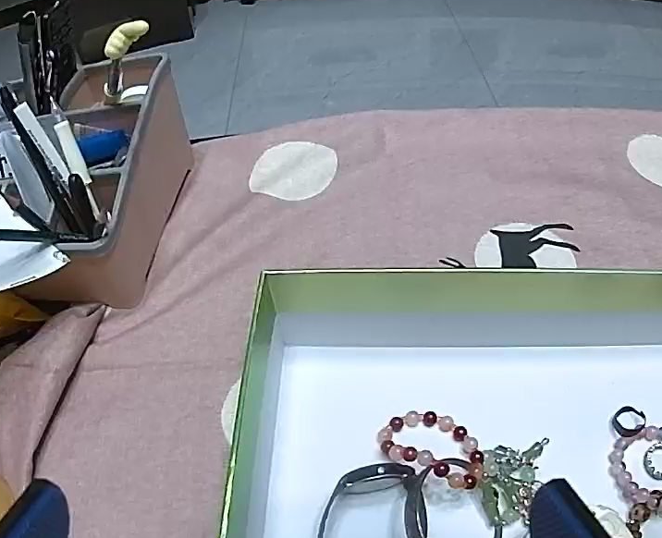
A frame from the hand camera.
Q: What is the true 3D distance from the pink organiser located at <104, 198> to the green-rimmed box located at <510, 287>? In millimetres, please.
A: 264 millimetres.
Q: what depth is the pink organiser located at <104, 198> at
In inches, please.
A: 14.2 inches.
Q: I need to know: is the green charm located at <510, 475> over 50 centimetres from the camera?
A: No.
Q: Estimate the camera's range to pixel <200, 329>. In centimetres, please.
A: 36.2 centimetres.
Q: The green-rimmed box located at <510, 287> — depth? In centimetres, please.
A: 28.9 centimetres.
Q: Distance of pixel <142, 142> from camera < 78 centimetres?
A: Yes.
